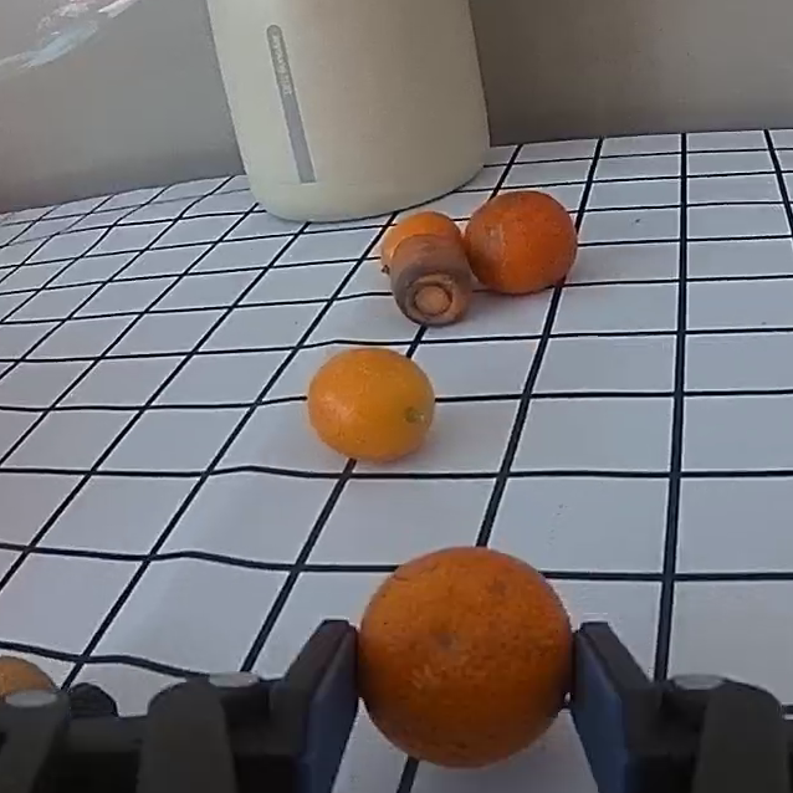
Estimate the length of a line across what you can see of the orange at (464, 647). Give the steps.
Real span ≈ 3.4 cm
Edge pixels: (464, 547), (464, 768)
Apparent span = 768 − 547 = 221 px
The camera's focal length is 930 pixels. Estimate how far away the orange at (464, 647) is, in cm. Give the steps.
Distance from the camera = focal length × real span ÷ apparent span = 930 × 3.4 ÷ 221 = 14.3 cm
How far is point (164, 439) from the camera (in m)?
0.307
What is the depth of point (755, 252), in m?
0.355
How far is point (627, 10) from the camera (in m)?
0.497
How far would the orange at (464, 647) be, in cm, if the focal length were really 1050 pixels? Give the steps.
Distance from the camera = focal length × real span ÷ apparent span = 1050 × 3.4 ÷ 221 = 16.2 cm
